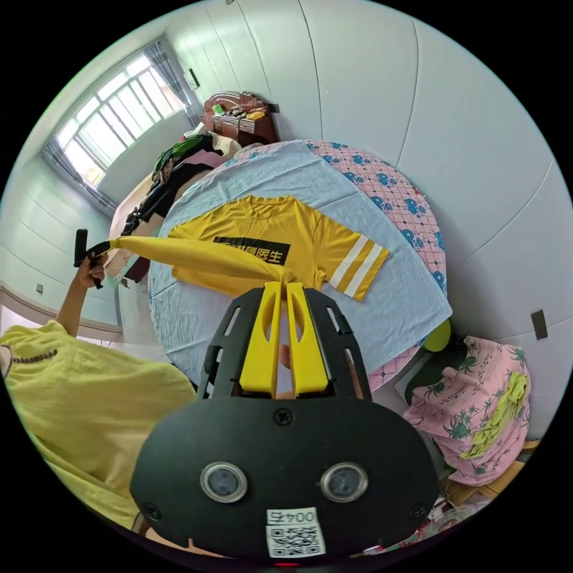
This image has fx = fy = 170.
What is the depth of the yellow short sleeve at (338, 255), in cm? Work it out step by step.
Physical span ≈ 24.2 cm
Endpoints: (313, 241), (375, 276)
Span in the image = √((375 − 313)² + (276 − 241)²) = 71 px
Depth = focal length × physical span ÷ span in the image = 170 × 24.2 ÷ 71 = 57.9 cm
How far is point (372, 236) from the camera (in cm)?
54.3
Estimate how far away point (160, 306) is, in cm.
61.9
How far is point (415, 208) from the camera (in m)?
0.552
